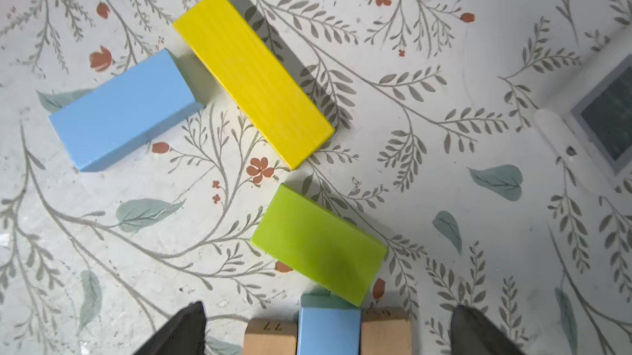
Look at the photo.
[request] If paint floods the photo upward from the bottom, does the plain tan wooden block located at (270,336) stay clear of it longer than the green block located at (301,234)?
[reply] no
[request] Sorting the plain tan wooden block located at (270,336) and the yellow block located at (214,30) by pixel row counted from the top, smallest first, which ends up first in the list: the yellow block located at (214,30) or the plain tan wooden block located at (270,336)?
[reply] the yellow block
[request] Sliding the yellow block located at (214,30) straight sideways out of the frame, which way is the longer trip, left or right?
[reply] right
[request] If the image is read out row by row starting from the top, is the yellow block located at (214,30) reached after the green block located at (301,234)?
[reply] no
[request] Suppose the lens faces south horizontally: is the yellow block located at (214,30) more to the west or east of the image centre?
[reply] east
